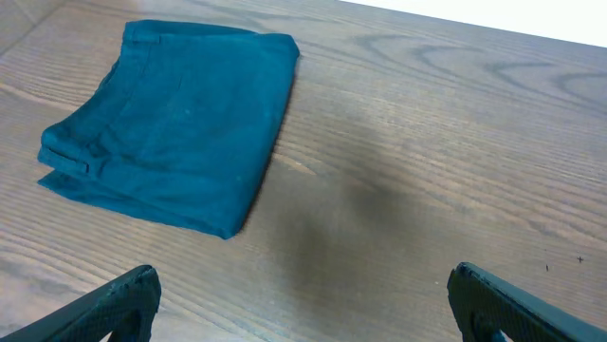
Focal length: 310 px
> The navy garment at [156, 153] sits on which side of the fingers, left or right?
left
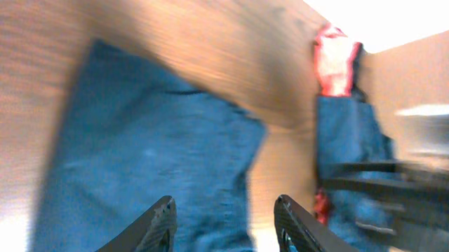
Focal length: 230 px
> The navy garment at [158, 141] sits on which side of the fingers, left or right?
left
